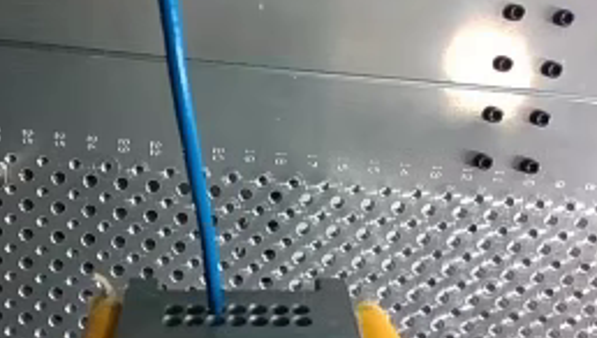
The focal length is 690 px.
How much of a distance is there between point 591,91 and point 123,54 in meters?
0.288

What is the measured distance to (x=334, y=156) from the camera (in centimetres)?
44.8

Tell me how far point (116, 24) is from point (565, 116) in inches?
11.10

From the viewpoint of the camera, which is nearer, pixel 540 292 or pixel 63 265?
pixel 63 265

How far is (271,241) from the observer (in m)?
0.457

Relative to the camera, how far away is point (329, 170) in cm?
45.0

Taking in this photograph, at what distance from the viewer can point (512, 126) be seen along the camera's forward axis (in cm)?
45.6

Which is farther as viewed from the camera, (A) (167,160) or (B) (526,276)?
(B) (526,276)

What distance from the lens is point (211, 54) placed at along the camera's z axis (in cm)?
42.6

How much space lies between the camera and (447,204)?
46.4cm

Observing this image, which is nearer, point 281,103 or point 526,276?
point 281,103

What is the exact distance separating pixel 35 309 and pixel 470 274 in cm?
29.4

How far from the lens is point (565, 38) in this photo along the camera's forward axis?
1.465ft

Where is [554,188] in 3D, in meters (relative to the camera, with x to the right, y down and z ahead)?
(0.163, 0.014, 0.469)

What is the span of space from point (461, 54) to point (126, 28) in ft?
0.666

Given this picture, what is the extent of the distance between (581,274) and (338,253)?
163mm

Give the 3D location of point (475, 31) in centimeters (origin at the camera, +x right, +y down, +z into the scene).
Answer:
(10.5, -8.2, 44.0)

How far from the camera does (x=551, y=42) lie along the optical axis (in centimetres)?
44.6

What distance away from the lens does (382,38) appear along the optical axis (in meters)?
0.434

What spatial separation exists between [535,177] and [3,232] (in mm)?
345

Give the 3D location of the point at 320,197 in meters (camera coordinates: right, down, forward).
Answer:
(0.014, 0.019, 0.453)
